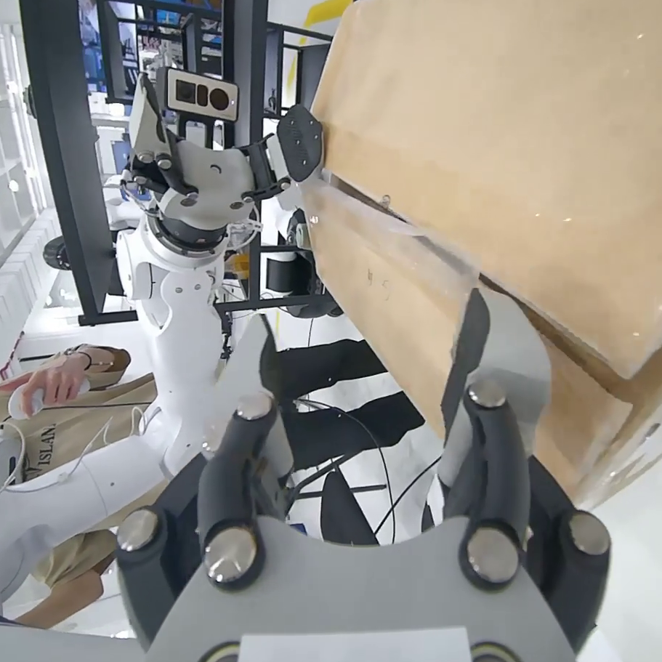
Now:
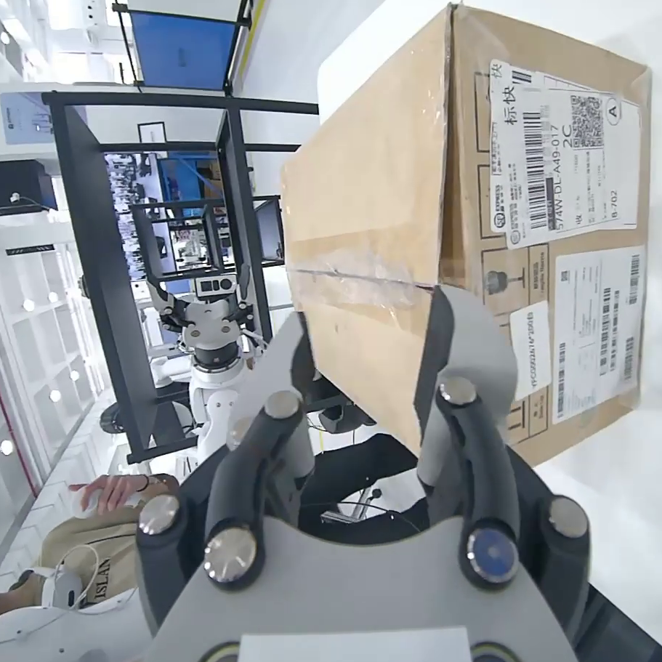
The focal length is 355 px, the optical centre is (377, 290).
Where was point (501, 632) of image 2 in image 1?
on the gripper
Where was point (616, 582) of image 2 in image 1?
hidden
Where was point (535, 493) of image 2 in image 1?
on the gripper
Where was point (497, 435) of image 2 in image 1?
on the gripper
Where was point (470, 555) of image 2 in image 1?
on the gripper
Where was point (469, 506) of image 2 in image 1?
on the gripper
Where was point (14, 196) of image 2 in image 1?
out of view
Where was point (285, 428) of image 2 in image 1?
on the gripper
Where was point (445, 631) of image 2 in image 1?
on the gripper
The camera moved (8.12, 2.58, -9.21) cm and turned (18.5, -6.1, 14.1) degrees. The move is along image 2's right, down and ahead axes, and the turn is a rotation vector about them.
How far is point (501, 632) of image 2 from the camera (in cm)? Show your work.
Same point in image 1: it moves with the camera, so can't triangulate
Depth: about 4.7 cm
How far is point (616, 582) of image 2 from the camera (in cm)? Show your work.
Same point in image 1: hidden, so can't triangulate
Depth: about 27.9 cm
